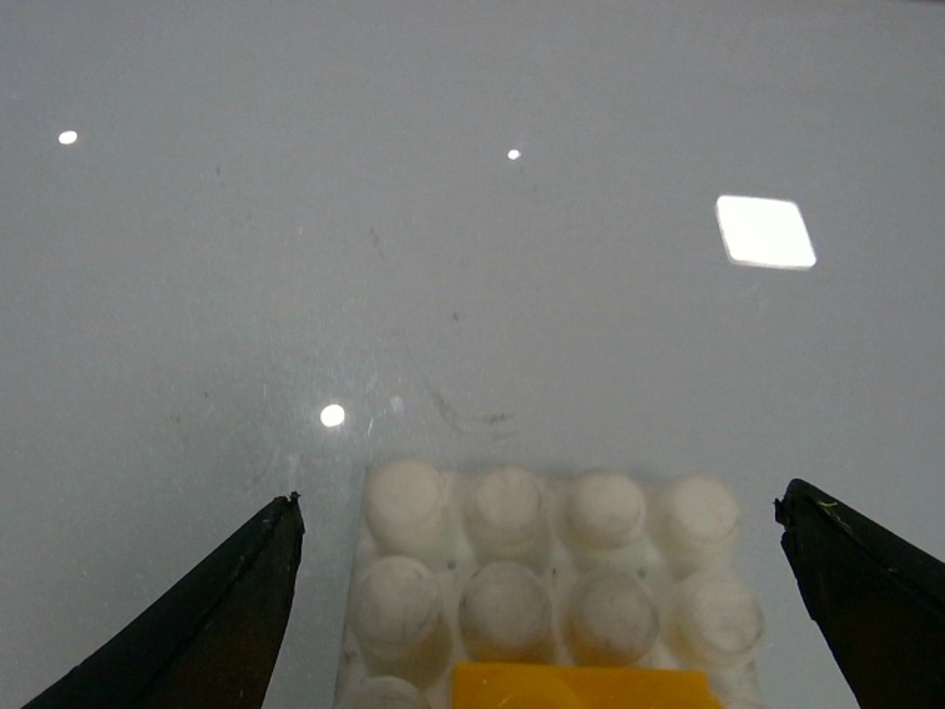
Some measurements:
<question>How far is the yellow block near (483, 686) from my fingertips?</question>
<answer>2.0 inches.</answer>
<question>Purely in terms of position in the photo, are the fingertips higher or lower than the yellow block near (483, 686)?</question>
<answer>Higher.</answer>
